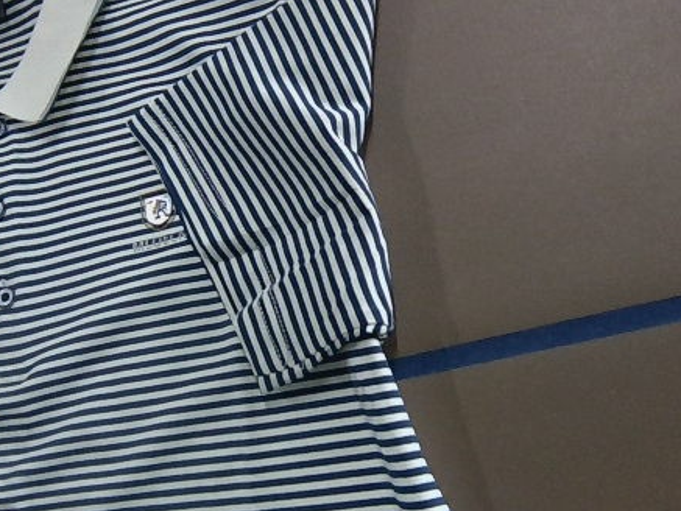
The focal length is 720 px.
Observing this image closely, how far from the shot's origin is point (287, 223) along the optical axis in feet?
1.107

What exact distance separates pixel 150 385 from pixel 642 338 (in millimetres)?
222

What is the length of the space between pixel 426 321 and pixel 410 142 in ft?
0.276

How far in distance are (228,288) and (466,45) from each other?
159mm

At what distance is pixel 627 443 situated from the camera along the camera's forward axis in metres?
0.279

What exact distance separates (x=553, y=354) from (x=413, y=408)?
2.47 inches

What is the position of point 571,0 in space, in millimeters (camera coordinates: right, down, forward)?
(103, -113, 326)

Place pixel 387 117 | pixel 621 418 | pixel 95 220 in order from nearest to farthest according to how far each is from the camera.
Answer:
pixel 621 418 → pixel 387 117 → pixel 95 220

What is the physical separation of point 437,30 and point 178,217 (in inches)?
6.08

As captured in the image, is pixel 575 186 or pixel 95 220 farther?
pixel 95 220

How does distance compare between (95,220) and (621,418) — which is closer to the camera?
(621,418)

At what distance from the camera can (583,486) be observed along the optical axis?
0.918 feet

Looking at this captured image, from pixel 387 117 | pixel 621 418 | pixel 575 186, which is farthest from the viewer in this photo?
pixel 387 117

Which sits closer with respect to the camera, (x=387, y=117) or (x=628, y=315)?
(x=628, y=315)

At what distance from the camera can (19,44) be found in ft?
1.397

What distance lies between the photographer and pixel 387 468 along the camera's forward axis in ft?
0.971

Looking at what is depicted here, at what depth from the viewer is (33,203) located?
39.1 cm

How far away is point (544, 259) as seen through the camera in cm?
30.4

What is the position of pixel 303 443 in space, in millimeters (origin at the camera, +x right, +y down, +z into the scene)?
(-17, 83, 315)

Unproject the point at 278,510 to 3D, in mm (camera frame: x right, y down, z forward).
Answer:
(-27, 112, 312)

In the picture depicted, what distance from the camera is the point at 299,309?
31.8 centimetres

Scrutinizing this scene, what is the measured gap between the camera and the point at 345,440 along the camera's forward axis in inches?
12.15

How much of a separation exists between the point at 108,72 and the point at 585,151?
0.254 m
